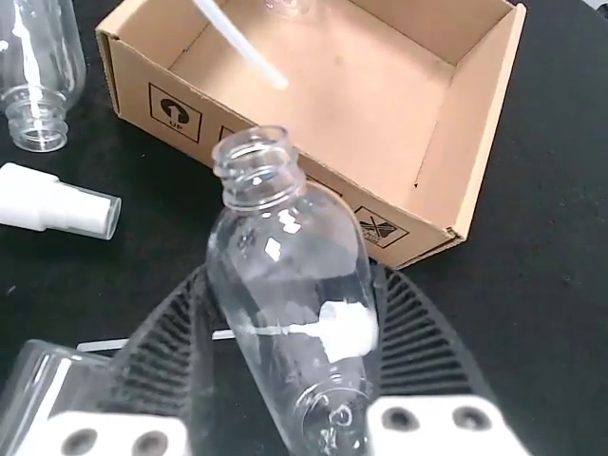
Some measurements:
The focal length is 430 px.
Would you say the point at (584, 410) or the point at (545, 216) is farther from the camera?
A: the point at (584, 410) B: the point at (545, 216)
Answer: B: the point at (545, 216)
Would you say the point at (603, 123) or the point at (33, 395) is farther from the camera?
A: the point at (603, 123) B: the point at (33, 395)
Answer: A: the point at (603, 123)
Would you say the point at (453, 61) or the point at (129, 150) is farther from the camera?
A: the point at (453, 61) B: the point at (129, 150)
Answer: A: the point at (453, 61)
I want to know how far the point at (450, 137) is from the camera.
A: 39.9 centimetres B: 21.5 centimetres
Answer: B: 21.5 centimetres
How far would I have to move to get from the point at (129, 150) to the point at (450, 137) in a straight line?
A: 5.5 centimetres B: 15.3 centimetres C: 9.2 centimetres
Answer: B: 15.3 centimetres
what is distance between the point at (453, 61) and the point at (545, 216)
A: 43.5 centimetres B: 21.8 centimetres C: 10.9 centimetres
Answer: C: 10.9 centimetres
